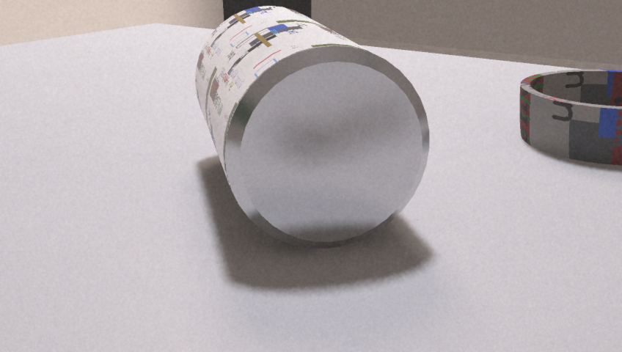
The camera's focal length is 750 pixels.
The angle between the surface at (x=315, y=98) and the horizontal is 90 deg.
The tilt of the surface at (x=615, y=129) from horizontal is 87 deg.
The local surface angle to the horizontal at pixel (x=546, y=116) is 87 deg.
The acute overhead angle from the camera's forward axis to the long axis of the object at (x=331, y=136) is 12 deg.
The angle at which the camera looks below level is 19 deg.
